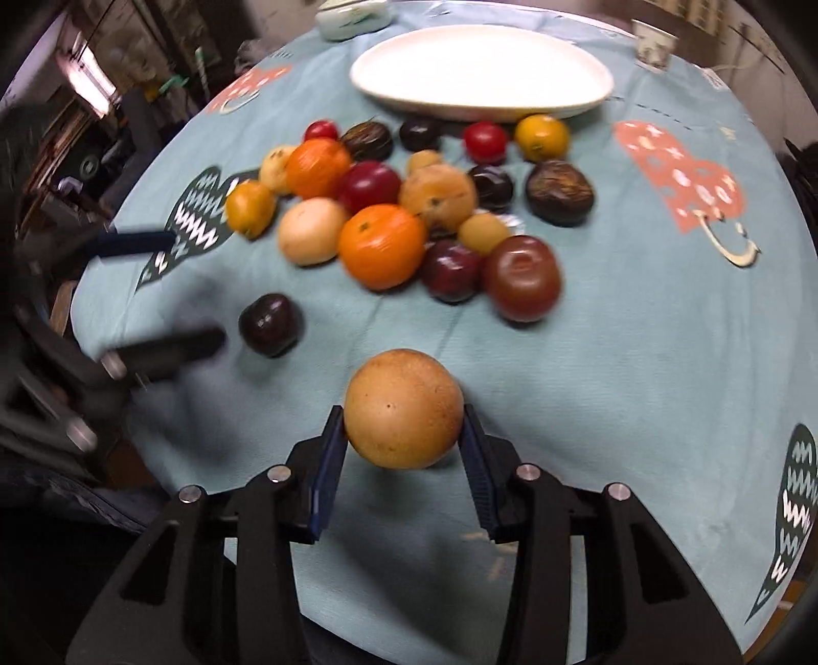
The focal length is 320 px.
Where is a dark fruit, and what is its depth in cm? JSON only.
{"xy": [271, 324], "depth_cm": 15.2}
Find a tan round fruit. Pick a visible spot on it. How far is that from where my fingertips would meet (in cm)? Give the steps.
Where the fingertips would meet: pixel (408, 420), depth ≈ 12.9 cm
Tan round fruit: pixel (402, 402), depth ≈ 9.7 cm
Ahead = object depth - fingertip depth = 9.7 - 12.9 = -3.2 cm
Right of the fingertips ≈ -0.2 cm
Down from the fingertips ≈ -1.5 cm
Straight-line distance = √(ahead² + right² + down²) = √((-3.2)² + (-0.2)² + (-1.5)²) = 3.5 cm
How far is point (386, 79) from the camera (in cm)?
24.3
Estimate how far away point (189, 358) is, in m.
0.09
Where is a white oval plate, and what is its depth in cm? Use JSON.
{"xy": [453, 72], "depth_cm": 23.6}
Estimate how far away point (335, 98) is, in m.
0.26
